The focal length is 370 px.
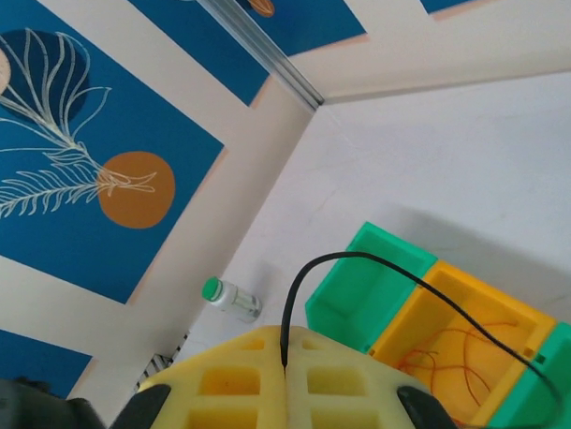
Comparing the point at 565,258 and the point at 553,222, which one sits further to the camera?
the point at 553,222

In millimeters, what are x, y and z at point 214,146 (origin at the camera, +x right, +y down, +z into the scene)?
(-160, -154, 831)

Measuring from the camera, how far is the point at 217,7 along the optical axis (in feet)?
2.510

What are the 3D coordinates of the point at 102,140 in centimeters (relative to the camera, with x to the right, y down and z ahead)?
(-35.5, -14.4, 70.2)

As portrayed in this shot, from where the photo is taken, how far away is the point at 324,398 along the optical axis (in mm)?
61

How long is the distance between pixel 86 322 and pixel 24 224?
232 millimetres

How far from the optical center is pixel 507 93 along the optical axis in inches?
21.21

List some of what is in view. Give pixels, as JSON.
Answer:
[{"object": "single black cable", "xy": [355, 255]}]

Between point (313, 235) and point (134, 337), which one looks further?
point (134, 337)

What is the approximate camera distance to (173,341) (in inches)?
33.77

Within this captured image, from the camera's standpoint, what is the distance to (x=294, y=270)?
2.174 ft

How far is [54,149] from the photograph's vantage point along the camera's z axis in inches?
26.06

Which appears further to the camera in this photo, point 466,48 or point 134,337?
point 134,337

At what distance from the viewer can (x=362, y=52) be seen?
0.703 meters

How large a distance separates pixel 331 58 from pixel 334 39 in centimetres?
5.8

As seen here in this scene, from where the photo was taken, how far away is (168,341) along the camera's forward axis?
851mm

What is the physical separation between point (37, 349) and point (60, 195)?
12.09 inches

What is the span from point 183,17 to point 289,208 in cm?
44.9
